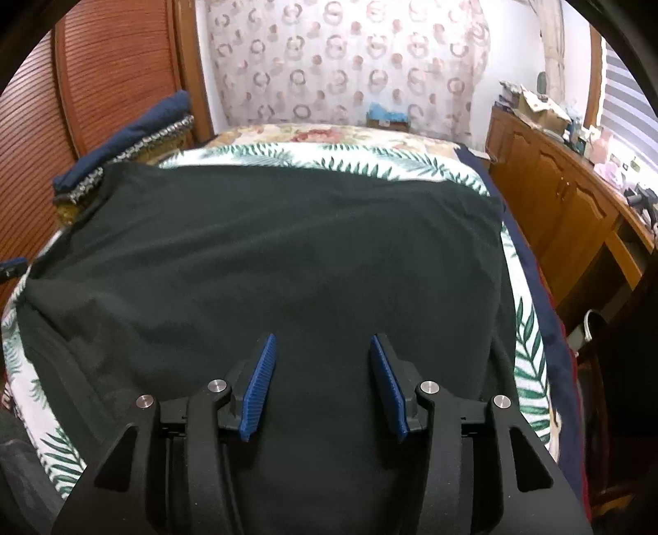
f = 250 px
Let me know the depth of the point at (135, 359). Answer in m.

0.117 m from the camera.

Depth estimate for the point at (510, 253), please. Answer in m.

That's 0.176 m.

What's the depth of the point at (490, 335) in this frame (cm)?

About 11.0 cm.

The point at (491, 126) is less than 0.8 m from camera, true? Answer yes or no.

No

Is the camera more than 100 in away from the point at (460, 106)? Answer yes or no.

No

